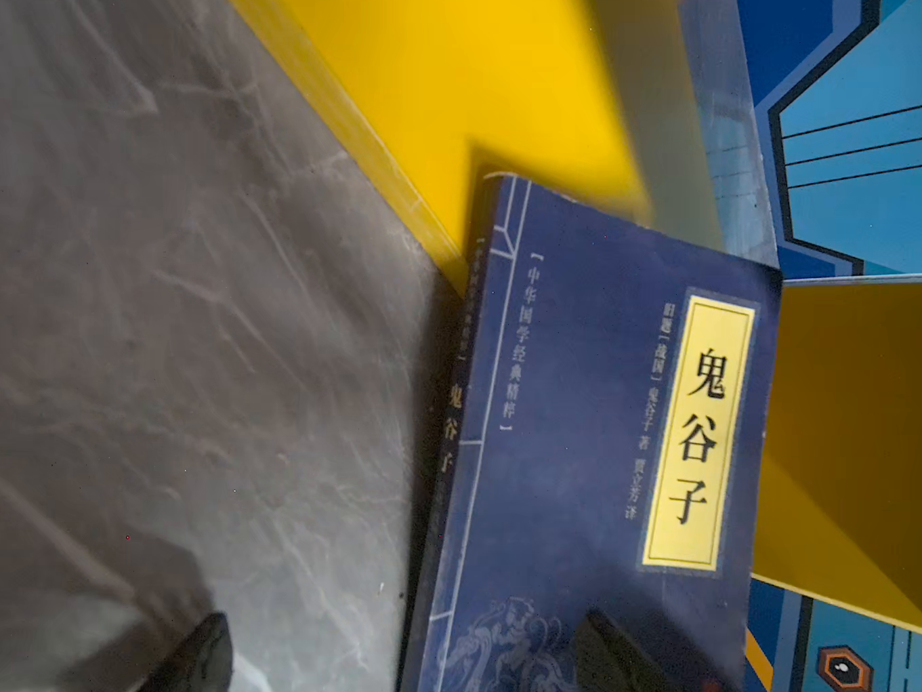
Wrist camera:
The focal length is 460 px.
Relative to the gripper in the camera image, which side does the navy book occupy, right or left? right
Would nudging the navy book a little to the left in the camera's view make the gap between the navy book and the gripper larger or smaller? smaller
